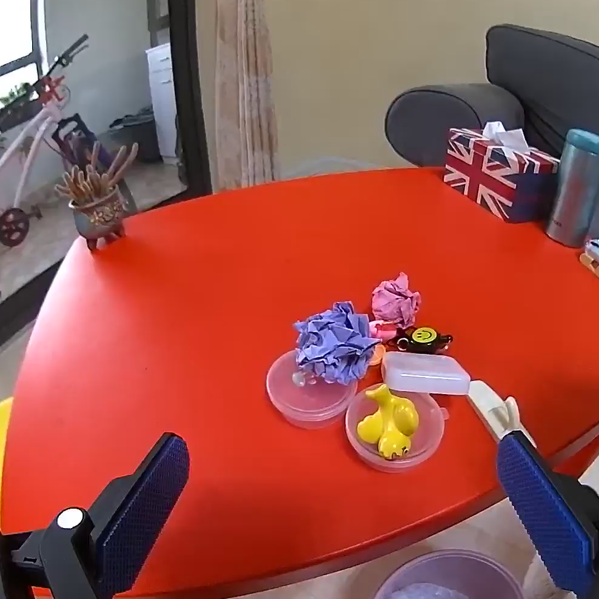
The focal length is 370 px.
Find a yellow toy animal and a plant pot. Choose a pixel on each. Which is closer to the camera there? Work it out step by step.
Yellow toy animal: at (388, 428), depth: about 19.9 cm
Plant pot: at (98, 220), depth: about 39.3 cm
Compare the depths: 19.9 < 39.3
Closer to the camera: yellow toy animal
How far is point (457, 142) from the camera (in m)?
0.509
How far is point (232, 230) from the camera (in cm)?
44.5
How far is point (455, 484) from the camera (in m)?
0.213
